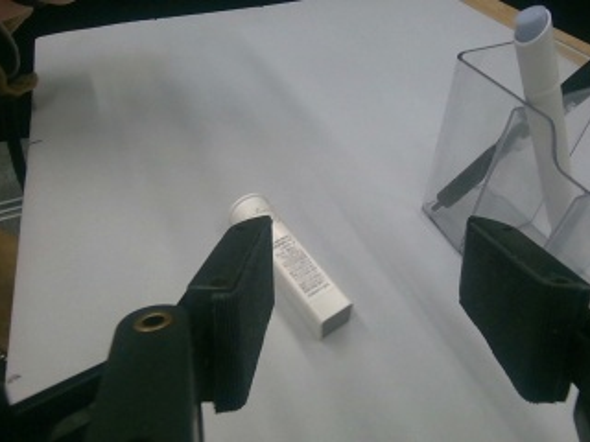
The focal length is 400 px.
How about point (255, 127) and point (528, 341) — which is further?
point (255, 127)

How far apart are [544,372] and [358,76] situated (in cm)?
35.3

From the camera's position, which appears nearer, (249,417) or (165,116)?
(249,417)

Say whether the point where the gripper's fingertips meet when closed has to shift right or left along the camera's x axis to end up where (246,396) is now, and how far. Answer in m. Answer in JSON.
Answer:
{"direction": "left", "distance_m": 0.026}

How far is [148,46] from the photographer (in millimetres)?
423

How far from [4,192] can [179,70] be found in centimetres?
119.4

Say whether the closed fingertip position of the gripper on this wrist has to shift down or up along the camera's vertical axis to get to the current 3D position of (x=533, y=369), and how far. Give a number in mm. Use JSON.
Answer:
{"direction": "down", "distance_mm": 21}

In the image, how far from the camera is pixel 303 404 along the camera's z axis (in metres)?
0.176

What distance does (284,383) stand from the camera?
0.182m

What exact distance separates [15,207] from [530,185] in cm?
142.5

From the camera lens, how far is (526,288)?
0.071m

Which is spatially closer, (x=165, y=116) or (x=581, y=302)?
(x=581, y=302)

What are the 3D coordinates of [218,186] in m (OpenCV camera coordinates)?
(-0.051, -0.023, 0.276)

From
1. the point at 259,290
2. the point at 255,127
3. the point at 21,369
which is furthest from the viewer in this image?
the point at 255,127

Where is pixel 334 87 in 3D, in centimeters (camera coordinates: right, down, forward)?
(3.7, -12.3, 36.6)

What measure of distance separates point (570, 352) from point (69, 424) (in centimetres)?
8.4

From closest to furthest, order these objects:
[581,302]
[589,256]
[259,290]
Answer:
[581,302]
[259,290]
[589,256]

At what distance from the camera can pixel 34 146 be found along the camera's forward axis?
1.023 ft

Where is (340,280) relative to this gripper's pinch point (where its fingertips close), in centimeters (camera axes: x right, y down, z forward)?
(0.8, 2.6, 10.8)

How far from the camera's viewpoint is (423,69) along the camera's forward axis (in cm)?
38.9

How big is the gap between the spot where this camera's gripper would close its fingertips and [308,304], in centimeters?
8.4

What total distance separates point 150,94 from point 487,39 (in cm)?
36.4

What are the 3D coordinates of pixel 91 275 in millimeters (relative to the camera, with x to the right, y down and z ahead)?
(-111, 30, 229)

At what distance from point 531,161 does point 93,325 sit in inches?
8.59

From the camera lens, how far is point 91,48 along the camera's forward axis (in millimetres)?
421

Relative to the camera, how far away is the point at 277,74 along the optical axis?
0.383 m

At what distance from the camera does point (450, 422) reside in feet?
0.546
